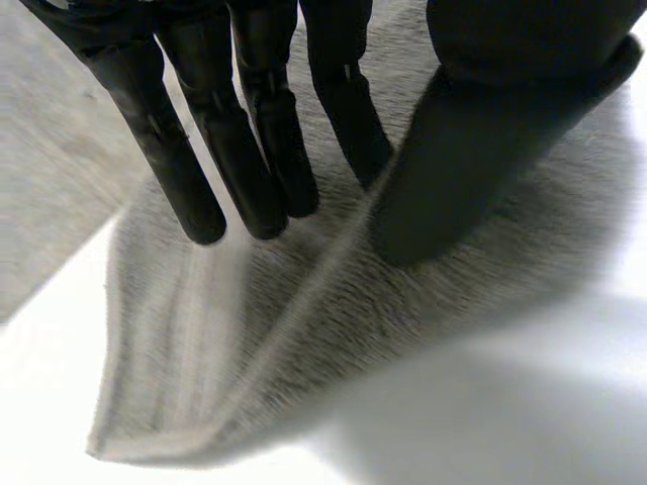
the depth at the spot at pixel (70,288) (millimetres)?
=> 540 millimetres
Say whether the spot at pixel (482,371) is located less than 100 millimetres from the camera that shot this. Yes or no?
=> No
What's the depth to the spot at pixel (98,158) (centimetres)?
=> 62.6 centimetres
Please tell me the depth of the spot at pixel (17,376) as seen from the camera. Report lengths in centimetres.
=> 44.5 centimetres
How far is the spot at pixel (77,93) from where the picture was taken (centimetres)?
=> 60.1 centimetres
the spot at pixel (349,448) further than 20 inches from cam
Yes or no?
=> No
